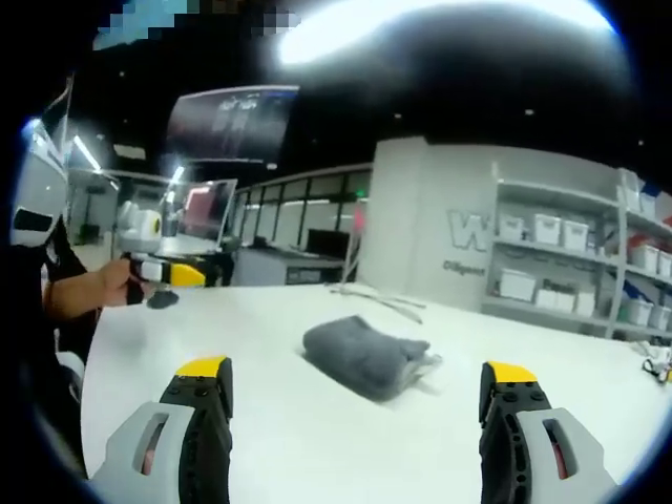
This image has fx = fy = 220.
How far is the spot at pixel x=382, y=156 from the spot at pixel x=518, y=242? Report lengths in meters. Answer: The distance is about 2.204 meters.
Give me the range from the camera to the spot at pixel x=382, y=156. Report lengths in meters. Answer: Roughly 2.982 meters from the viewpoint.
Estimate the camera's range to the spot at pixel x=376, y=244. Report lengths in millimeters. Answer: It's about 2995 millimeters away.
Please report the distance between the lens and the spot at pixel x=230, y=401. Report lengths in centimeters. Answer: Its depth is about 7.8 centimeters.
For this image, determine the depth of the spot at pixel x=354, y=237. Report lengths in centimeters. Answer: That's 308.6 centimeters.
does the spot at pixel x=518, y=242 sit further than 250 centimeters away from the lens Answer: Nope.
